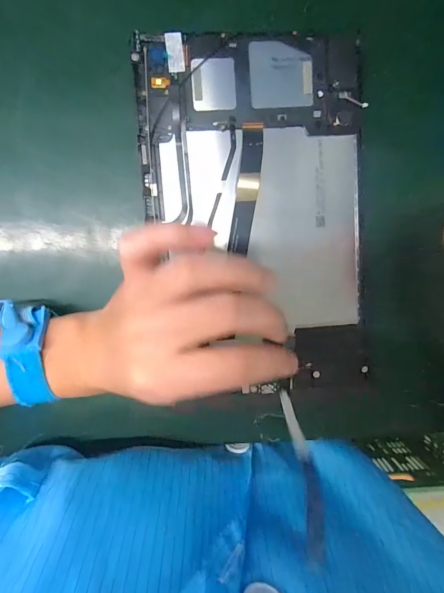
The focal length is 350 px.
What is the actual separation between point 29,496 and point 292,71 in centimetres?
30.8

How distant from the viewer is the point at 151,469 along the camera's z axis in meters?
0.224

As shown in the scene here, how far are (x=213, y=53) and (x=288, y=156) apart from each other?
8.0 cm

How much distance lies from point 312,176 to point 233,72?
85mm

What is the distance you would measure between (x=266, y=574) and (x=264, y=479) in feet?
0.207

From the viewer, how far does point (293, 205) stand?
0.792ft

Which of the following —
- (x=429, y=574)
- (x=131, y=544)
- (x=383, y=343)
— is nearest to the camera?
(x=131, y=544)

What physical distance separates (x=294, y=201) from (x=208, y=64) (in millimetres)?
104

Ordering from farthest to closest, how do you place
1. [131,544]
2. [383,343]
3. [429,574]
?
[383,343]
[429,574]
[131,544]

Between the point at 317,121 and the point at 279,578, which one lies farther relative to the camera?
the point at 317,121

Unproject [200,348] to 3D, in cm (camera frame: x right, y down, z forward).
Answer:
(-0.9, 2.3, 15.4)

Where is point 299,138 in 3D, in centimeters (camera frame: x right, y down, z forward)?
(5.3, -10.7, 23.6)

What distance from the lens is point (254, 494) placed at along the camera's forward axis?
9.09 inches

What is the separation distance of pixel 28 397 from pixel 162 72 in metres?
0.215

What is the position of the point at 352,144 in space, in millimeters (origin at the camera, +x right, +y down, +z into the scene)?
(89, -103, 236)

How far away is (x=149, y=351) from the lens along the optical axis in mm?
155

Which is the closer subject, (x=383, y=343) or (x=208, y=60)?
(x=208, y=60)

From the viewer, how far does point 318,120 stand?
23.4cm

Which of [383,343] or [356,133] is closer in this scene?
[356,133]

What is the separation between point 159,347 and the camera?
0.504 feet

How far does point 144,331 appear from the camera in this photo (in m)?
0.156

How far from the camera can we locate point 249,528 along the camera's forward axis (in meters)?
0.206

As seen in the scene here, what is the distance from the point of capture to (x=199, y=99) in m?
0.227
